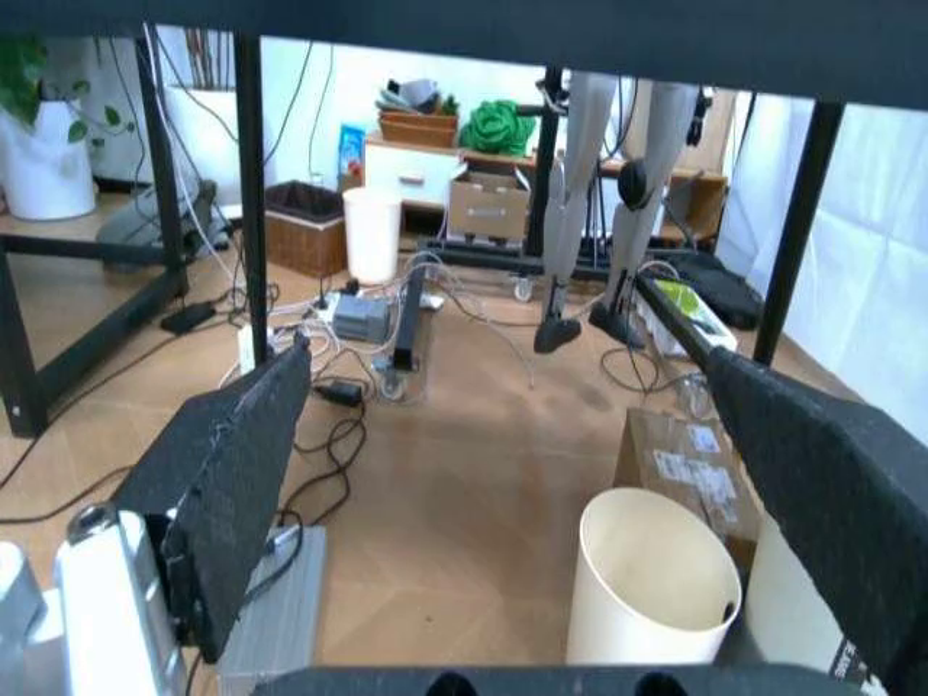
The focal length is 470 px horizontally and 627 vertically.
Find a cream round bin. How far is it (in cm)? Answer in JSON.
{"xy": [653, 595], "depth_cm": 79.1}
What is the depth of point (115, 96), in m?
2.471
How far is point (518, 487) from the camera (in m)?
1.170
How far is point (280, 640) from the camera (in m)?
0.776
